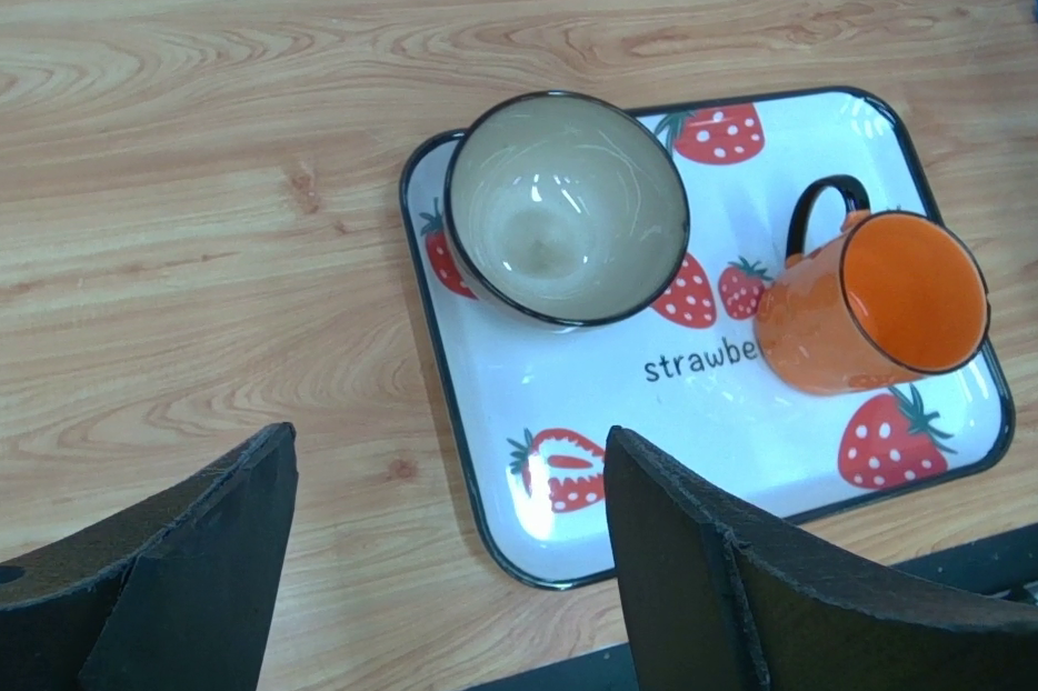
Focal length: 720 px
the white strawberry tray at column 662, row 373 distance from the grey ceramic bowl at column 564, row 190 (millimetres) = 122
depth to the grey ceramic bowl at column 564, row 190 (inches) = 16.4
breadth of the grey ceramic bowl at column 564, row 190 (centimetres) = 13.0
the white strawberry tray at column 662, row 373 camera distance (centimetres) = 42.7
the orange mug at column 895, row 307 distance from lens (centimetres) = 41.6
